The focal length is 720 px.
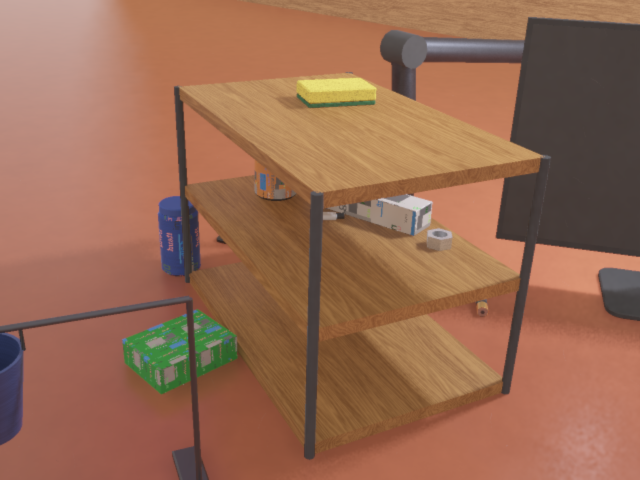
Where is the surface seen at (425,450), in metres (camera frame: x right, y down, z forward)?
(0.127, 0.254, 0.864)

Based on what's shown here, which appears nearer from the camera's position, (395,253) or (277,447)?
(277,447)

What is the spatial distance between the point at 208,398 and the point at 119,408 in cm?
11.3

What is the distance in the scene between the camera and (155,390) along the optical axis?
954 mm

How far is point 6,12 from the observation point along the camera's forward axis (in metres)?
3.848

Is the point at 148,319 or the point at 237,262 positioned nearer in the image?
the point at 148,319

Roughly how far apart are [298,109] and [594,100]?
46.9 centimetres

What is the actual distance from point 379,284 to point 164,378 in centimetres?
31.1

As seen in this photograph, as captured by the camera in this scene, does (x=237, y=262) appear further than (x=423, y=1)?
No

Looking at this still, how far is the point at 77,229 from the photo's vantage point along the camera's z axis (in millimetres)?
1401

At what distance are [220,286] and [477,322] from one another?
0.418 meters

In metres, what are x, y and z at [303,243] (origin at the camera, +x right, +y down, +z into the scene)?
(-0.022, 0.005, 0.968)

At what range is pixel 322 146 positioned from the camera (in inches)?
33.12

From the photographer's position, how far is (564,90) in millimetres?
1111

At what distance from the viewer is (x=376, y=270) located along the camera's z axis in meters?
0.903

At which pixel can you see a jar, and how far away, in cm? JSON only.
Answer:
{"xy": [175, 237], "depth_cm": 120.2}

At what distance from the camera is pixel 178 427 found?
889mm

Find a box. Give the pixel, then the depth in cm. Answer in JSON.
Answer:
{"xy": [170, 351], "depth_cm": 96.6}

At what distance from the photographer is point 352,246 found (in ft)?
3.163
